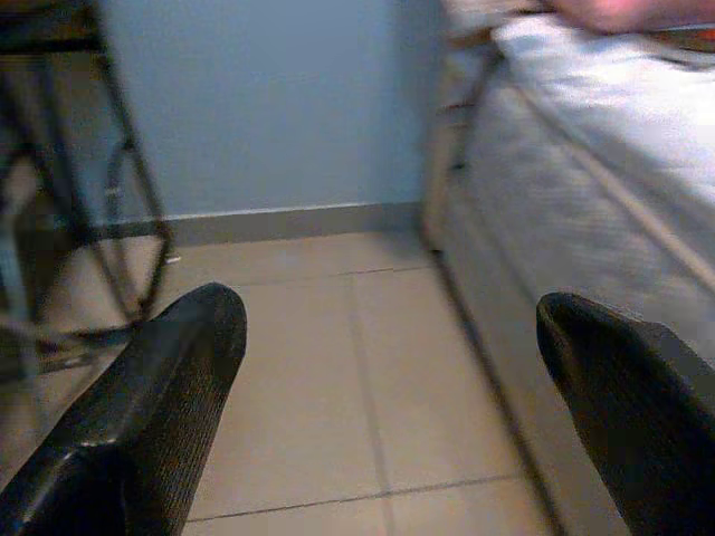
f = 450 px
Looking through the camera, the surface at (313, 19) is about 90.1cm away.
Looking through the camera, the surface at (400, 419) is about 83.8cm away.
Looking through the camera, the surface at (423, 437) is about 81.4cm away.
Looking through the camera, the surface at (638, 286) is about 45.4cm away.
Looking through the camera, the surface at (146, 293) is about 100.4cm away.
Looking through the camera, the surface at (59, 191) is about 98.6cm away.
